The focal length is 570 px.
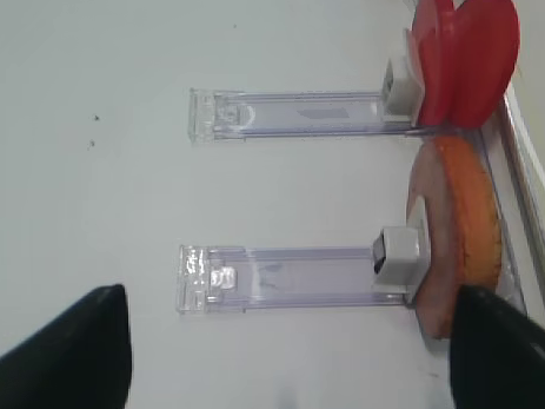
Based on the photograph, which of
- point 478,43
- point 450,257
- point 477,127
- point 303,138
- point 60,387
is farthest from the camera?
point 303,138

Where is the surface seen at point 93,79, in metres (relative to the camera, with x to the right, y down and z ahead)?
(-0.123, -0.086, 0.396)

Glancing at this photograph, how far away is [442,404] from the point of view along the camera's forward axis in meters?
0.29

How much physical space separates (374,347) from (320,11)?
0.25 m

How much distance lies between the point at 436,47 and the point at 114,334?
0.26 metres

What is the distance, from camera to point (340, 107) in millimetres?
382

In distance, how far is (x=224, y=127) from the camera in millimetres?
376

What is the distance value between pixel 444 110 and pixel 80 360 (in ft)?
0.90

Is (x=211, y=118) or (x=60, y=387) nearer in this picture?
(x=60, y=387)

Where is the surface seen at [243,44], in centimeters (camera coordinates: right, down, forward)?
(-2.1, -11.5, 41.0)

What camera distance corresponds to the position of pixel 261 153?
1.201 ft

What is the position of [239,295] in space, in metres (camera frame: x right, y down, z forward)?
(-0.018, 0.050, 0.323)

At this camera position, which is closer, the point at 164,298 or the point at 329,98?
the point at 164,298

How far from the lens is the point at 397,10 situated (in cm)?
42.4

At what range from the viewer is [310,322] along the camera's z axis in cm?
31.5

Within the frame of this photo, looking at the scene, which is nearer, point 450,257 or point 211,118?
point 450,257

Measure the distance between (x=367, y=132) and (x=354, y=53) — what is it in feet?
0.23

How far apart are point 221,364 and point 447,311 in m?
0.12

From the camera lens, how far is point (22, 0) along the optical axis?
43.3 cm

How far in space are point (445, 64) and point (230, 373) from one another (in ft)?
0.65

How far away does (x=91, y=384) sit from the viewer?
10.1cm

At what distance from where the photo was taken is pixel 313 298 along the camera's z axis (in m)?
0.32

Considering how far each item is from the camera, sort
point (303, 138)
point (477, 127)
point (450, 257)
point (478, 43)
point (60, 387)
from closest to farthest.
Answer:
1. point (60, 387)
2. point (450, 257)
3. point (478, 43)
4. point (477, 127)
5. point (303, 138)
